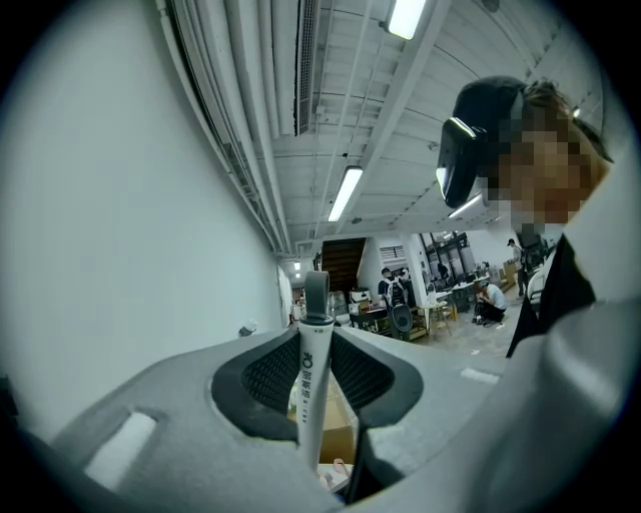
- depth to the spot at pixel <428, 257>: 461 centimetres
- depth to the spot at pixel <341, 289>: 441 centimetres
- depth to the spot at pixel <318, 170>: 193 centimetres
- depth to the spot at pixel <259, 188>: 157 centimetres
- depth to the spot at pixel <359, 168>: 152 centimetres
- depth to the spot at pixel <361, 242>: 426 centimetres
